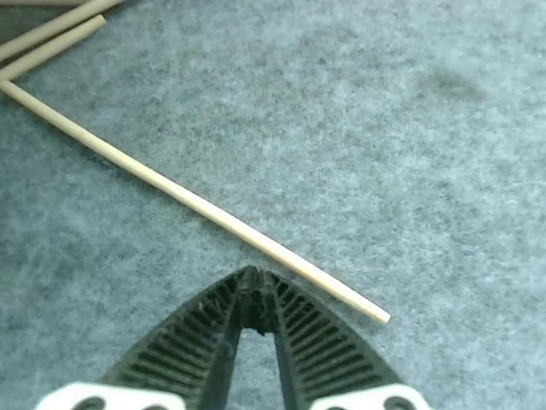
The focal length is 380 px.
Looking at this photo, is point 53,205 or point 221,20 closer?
point 53,205

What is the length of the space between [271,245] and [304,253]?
0.01 m

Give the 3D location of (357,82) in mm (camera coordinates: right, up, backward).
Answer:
(33, 54, -169)

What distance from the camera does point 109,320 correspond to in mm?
147

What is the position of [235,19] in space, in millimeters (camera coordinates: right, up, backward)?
(-22, 87, -180)

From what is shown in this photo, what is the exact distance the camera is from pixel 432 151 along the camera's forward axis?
6.26 inches

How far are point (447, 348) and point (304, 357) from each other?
7.7cm

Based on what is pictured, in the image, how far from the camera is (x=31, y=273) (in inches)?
6.01

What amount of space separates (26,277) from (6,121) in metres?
0.07

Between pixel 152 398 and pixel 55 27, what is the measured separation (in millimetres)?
179

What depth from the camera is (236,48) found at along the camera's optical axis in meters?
0.18

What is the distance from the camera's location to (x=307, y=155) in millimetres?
161

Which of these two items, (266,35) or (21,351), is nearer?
(21,351)

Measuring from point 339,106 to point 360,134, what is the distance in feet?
0.05

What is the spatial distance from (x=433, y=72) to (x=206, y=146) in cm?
10.4

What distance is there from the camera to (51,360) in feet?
0.47

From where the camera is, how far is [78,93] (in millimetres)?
175

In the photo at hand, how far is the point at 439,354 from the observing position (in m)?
0.14

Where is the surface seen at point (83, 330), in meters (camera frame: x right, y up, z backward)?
(-0.076, -0.047, -0.147)

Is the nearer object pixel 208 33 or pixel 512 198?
pixel 512 198

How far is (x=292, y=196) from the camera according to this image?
157 mm
